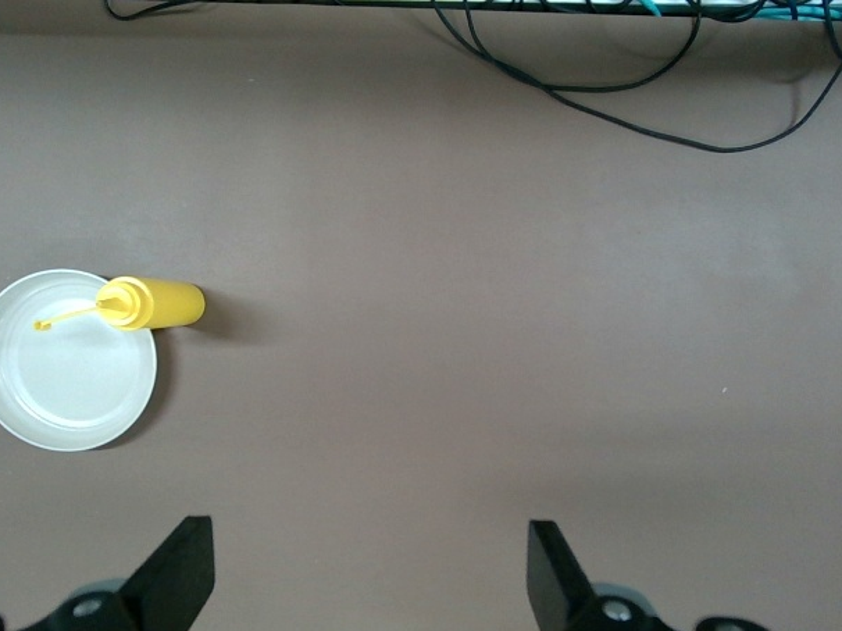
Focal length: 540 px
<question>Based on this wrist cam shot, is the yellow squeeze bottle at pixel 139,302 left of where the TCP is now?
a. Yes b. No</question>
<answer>a</answer>
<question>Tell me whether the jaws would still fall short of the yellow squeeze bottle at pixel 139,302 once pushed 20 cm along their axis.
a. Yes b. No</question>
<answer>a</answer>
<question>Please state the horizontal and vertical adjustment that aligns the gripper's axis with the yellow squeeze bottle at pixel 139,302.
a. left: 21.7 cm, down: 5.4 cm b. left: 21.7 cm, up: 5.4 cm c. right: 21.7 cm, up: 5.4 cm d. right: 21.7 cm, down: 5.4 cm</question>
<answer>b</answer>
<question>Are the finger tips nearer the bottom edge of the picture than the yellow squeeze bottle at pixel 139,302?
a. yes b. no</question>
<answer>a</answer>
